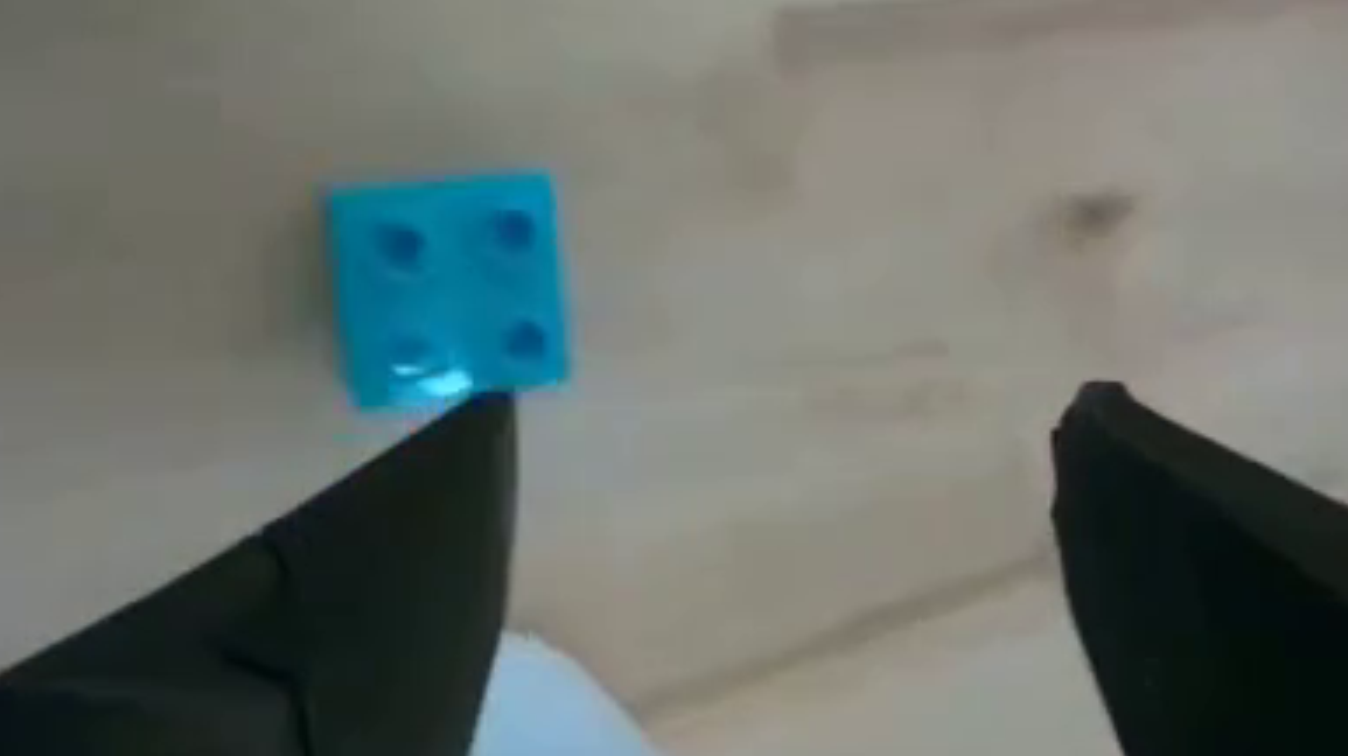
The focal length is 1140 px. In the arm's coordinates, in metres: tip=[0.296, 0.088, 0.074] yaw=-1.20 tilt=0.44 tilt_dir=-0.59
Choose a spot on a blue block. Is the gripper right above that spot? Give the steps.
Blue block: at (446, 243)
Spot straight below the gripper: (556, 301)
Error right in the picture ≈ -0.021 m
Error up in the picture ≈ 0.014 m
Picture right, in the arm's axes = (cos(yaw), sin(yaw)) = (cos(-1.20), sin(-1.20)) = (0.362, -0.932)
Picture up, in the arm's axes = (-sin(yaw), cos(yaw)) = (0.932, 0.362)
Move = error right × picture right + error up × picture up = -0.021 × (0.362, -0.932) + 0.014 × (0.932, 0.362) = (0.005, 0.025) m
New position = tip + move = (0.296, 0.088) + (0.005, 0.025) = (0.301, 0.113) m
Length of the move = √(0.005² + 0.025²) = 0.025 m
Lined up (within 0.02 m)? 0.025 ≥ 0.02, so no
